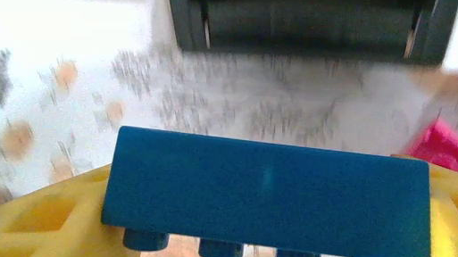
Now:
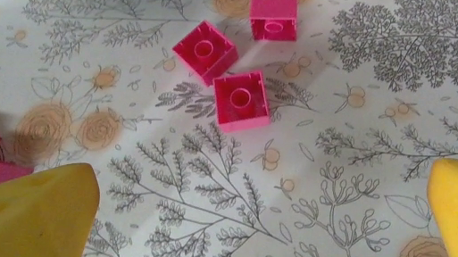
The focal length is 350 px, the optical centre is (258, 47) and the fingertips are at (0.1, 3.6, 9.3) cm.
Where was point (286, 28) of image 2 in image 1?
out of view
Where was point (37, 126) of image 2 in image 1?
out of view
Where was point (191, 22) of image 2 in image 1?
[377, 101]
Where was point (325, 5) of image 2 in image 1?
out of view
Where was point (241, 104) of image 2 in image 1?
out of view
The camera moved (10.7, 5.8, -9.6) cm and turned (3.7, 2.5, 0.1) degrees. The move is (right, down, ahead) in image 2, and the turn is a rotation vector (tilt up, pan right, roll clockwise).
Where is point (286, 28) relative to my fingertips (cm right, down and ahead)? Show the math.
Same point in image 1: out of view, so can't triangulate
Estimated depth ≈ 24.7 cm
Right of the camera = (x - centre x) · depth / focal length = (286 - 258) · 24.7 / 350 = 2.0 cm
Down from the camera = (y - centre y) · depth / focal length = (28 - 47) · 24.7 / 350 = -1.3 cm
From the fingertips = (right, down, depth) - fingertips = (2.0, -1.3, 24.7) - (0.1, 3.6, 9.3) = (1.9, -4.9, 15.4) cm
Between the fingers? no
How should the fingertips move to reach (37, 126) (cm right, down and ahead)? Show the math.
Same point in image 1: out of view, so can't triangulate
Estimated depth ≈ 24.4 cm
Right of the camera ≈ -15.6 cm
Down from the camera ≈ 5.6 cm
From the fingertips = (right, down, depth) - fingertips = (-15.6, 5.6, 24.4) - (0.1, 3.6, 9.3) = (-15.7, 2.0, 15.1) cm
Between the fingers? no
